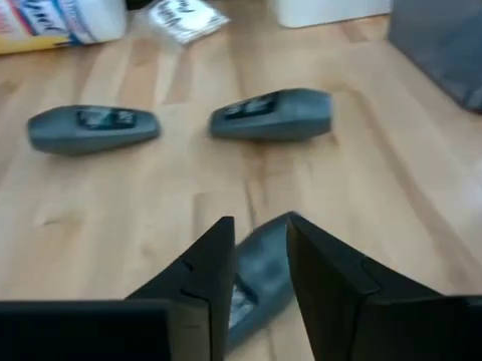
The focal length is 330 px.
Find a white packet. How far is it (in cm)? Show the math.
Location: (184, 19)
Edge pixels: (146, 22), (227, 22)
Span in the image = 227 − 146 = 81 px
Actual span ≈ 11.2 cm
Distance = focal length × actual span / span in the image = 330 × 11.2 / 81 = 45.6 cm
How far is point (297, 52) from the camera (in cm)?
39.9
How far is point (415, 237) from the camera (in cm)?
22.3
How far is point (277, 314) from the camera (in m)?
0.18
